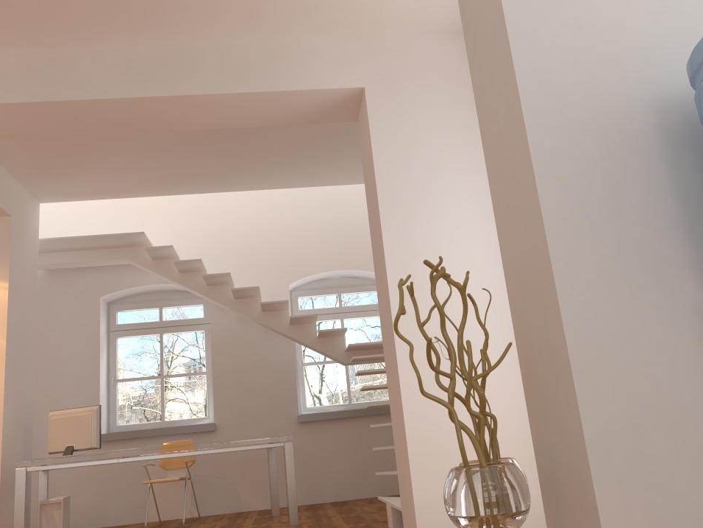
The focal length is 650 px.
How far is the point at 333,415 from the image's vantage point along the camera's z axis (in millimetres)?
7691

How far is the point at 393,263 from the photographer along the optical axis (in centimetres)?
421

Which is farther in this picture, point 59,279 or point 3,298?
point 59,279

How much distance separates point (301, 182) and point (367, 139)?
2563 mm

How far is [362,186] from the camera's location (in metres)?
8.61

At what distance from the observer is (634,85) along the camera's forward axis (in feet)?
6.04

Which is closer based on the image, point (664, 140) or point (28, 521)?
point (664, 140)

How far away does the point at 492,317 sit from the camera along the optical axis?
417 centimetres

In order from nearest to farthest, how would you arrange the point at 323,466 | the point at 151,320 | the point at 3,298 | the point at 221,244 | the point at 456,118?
the point at 456,118 → the point at 3,298 → the point at 323,466 → the point at 221,244 → the point at 151,320

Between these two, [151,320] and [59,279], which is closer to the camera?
[59,279]

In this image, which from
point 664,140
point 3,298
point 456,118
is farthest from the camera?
point 3,298

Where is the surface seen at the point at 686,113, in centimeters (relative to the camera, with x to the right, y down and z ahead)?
(94, -42, 183)

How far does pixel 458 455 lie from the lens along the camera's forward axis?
392 centimetres

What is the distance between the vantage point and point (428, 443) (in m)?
3.92

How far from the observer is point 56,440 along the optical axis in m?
5.74

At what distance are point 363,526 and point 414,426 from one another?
157 cm

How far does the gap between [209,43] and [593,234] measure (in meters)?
3.56

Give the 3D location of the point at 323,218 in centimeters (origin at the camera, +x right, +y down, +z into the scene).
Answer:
(-37, -59, 844)

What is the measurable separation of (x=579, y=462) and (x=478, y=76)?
1.22m

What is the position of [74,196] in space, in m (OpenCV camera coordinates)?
(-2.92, -0.70, 6.83)

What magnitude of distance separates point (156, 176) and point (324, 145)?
1751mm

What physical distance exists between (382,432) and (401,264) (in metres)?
4.08

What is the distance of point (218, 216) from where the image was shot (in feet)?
27.3
